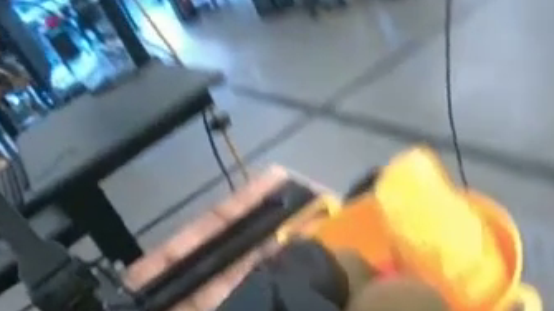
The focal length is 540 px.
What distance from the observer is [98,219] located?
3.549 feet

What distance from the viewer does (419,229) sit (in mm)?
319

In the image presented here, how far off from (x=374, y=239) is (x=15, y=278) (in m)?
0.883

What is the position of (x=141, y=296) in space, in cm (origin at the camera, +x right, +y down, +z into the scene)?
(-20.6, 21.4, 78.4)

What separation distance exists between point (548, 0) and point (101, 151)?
117.08 inches

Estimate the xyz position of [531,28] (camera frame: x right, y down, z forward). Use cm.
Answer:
(132.7, -65.6, 302.6)

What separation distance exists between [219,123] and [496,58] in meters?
2.026

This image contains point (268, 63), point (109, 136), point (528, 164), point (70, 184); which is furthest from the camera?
point (268, 63)

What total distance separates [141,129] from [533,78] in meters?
2.111

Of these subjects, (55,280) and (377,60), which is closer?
(55,280)

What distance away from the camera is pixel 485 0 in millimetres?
3636

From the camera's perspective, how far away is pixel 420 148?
2505 millimetres

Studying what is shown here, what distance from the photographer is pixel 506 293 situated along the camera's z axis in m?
0.278

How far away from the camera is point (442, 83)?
9.656ft

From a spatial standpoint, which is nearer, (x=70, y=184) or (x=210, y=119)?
(x=70, y=184)

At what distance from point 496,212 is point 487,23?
327.2 cm

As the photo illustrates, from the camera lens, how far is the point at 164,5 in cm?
561.1

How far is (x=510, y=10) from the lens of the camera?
3339 mm

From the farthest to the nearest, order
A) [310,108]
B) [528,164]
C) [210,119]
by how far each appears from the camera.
[310,108]
[528,164]
[210,119]

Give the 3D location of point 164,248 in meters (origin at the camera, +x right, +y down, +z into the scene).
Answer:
(-0.196, 0.162, 0.909)

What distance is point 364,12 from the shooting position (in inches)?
176.94

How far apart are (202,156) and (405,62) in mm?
1378

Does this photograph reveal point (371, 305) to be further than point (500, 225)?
No
